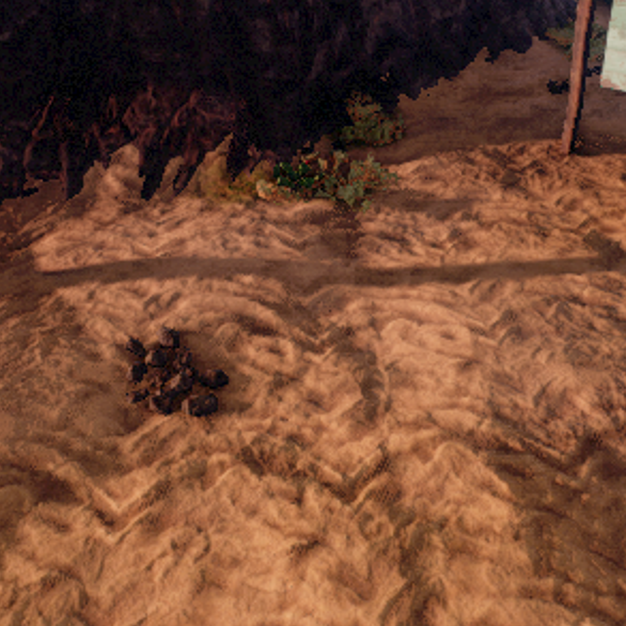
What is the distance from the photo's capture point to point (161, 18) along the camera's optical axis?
7.92 metres

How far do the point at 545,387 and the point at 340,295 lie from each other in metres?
1.87

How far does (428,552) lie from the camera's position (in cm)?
403

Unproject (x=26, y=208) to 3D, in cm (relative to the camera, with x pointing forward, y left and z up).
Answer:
(709, 304, 114)

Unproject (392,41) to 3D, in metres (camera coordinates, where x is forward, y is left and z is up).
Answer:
(10.11, -1.21, 4.20)

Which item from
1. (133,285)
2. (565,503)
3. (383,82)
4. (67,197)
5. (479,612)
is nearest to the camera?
(479,612)

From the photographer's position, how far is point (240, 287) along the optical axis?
5.94 m

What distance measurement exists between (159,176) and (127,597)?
483cm

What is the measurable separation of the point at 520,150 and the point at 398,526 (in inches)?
227

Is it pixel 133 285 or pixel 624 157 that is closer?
pixel 133 285

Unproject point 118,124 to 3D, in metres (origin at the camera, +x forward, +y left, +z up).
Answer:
(7.61, 2.25, 2.19)

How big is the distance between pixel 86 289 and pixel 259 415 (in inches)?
83.9

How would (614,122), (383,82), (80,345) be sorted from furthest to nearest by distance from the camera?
(383,82), (614,122), (80,345)

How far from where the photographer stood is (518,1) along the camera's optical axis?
12.1 meters

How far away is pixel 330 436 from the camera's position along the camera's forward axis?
475 centimetres

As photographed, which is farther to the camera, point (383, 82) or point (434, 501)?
point (383, 82)

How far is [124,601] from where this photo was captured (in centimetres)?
387

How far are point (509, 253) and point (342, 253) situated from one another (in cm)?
159

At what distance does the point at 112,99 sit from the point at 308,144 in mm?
2374

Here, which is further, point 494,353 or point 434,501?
point 494,353

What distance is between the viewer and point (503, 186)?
7.64 m

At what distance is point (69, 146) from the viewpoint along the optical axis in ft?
24.5

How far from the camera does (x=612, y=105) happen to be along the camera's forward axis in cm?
942
